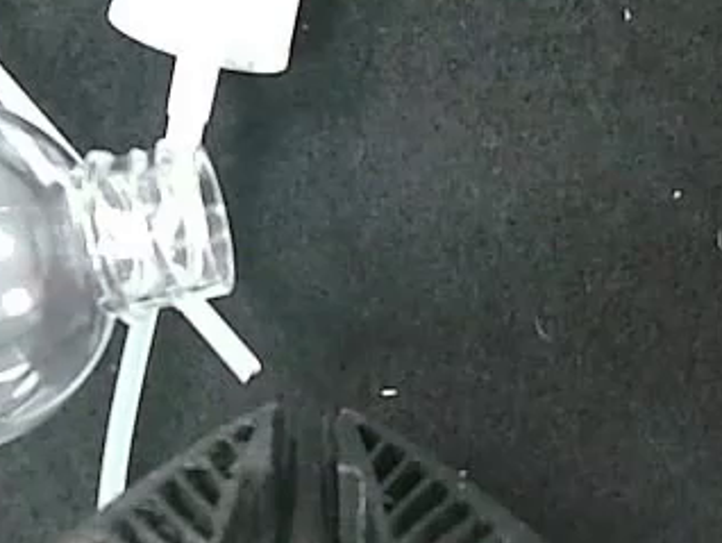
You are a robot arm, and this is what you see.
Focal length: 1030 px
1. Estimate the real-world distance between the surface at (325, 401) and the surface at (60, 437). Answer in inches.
1.6 inches
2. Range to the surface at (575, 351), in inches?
6.0 inches
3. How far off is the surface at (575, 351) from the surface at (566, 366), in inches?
0.1 inches
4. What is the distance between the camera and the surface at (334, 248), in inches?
6.1 inches
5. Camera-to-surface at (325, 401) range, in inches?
6.1 inches
